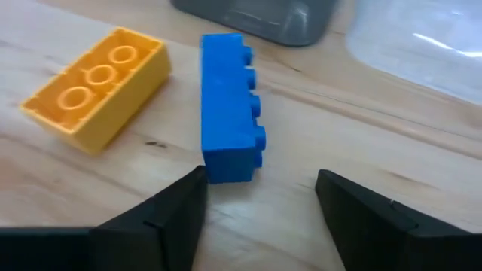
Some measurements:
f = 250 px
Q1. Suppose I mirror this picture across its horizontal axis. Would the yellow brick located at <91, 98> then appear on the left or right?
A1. Left.

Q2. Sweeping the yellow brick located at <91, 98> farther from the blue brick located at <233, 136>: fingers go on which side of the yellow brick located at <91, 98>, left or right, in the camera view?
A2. Right.

